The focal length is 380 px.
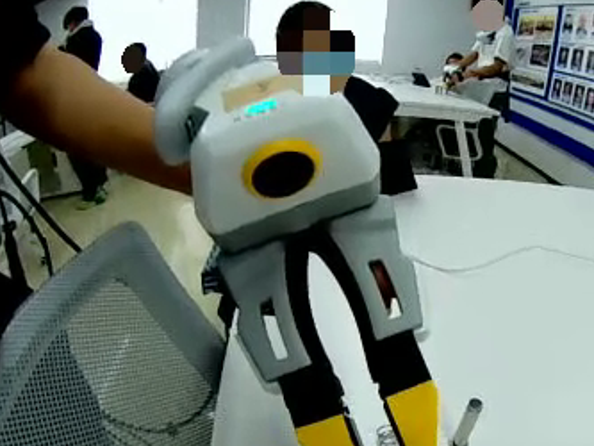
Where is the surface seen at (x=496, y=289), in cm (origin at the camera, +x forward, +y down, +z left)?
(43.4, 8.4, -25.7)

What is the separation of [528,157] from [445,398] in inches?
163.40

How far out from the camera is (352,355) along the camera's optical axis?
1.163 feet

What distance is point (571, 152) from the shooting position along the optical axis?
274.4 centimetres

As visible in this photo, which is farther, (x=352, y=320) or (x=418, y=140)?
(x=418, y=140)

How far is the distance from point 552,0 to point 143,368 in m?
4.337

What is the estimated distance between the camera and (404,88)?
2820 mm

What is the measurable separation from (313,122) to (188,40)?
496.4 centimetres

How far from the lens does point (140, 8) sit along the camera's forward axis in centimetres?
404.3

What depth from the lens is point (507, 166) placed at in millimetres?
3685

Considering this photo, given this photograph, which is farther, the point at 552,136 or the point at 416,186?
the point at 552,136

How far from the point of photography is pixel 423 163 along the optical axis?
2.561 meters

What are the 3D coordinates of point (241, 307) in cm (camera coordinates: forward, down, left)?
(16.1, 3.6, 2.5)

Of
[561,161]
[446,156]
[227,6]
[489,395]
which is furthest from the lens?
[227,6]

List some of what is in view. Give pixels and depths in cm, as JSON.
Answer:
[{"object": "pin", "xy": [466, 423], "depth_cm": 22.8}]

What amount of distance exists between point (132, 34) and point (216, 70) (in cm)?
521.2

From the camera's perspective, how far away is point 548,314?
378mm

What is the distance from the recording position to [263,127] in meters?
0.121
